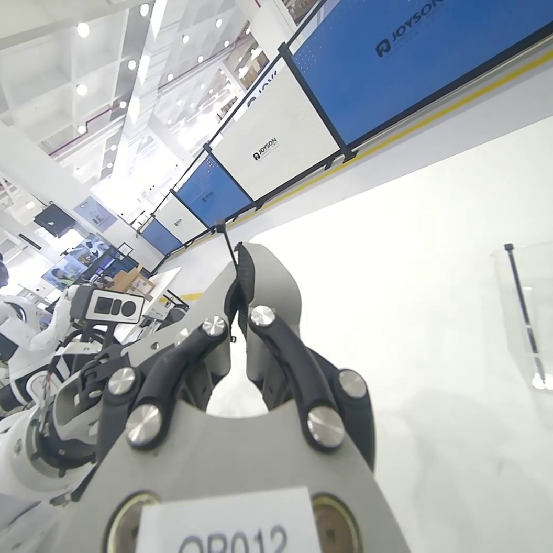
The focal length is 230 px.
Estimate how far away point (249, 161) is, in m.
2.934
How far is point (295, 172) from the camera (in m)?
2.784
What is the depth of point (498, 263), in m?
0.221
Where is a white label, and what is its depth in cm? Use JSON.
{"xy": [275, 521], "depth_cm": 4.3}
